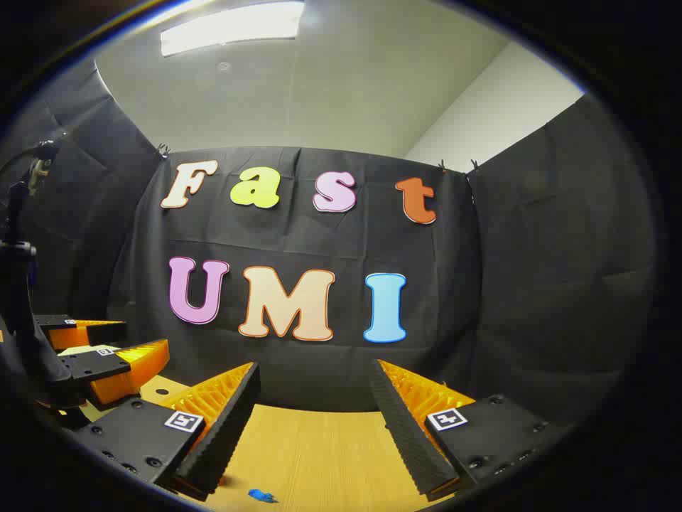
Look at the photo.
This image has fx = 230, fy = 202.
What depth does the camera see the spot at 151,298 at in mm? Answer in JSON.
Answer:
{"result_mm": 734}
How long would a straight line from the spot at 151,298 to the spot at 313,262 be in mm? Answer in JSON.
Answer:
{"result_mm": 725}
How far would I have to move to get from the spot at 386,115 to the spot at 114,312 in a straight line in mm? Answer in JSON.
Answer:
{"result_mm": 2867}
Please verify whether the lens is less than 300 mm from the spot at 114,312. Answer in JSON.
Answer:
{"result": false}
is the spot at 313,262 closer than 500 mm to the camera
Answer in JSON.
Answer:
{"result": false}
